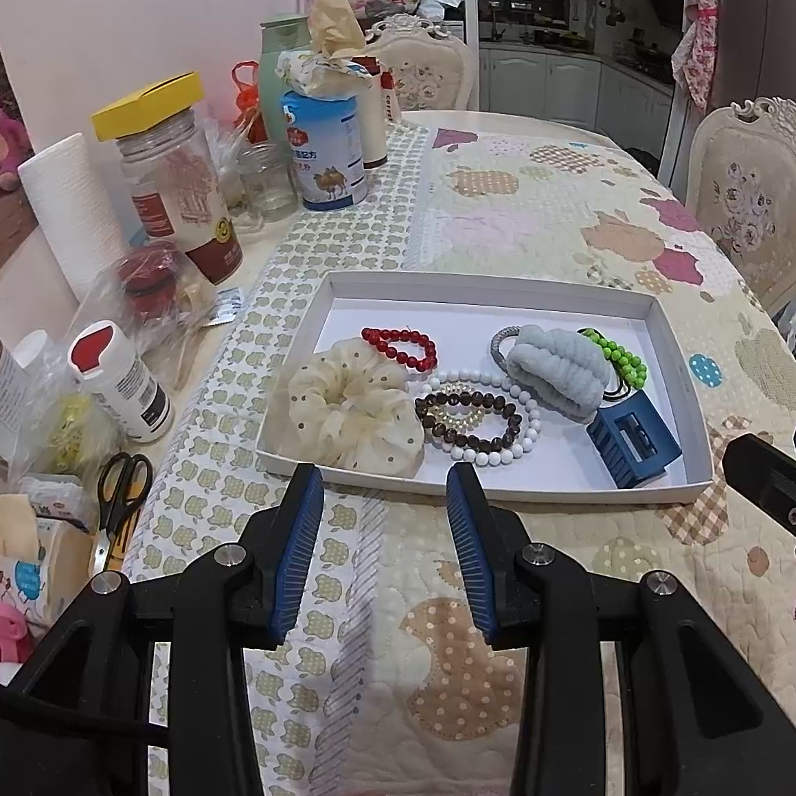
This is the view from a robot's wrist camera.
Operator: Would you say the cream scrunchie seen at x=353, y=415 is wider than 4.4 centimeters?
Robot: yes
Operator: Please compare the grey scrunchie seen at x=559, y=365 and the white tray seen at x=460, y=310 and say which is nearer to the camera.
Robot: Closer: the grey scrunchie
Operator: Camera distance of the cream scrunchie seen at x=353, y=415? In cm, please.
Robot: 30.2 centimeters.
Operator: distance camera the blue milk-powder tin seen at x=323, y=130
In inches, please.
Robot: 18.9 inches, roughly.
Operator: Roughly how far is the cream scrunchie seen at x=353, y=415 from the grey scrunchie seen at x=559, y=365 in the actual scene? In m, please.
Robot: I get 0.157 meters.
